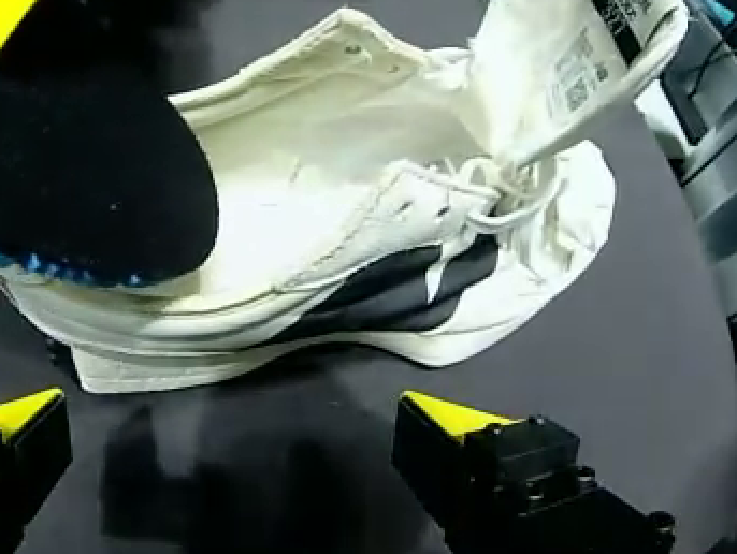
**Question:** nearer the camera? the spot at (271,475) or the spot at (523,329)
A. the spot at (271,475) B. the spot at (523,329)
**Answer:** A

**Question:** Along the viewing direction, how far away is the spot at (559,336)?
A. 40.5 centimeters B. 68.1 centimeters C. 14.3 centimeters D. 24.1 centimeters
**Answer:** D

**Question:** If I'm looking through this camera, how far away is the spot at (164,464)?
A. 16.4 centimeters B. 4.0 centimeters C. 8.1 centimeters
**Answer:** A

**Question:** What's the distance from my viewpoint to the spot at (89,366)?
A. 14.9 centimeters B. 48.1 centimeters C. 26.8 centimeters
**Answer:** A

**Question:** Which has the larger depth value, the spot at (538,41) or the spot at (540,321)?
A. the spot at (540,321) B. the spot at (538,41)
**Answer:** A

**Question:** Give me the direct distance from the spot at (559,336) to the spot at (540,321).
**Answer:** 1.6 centimeters.

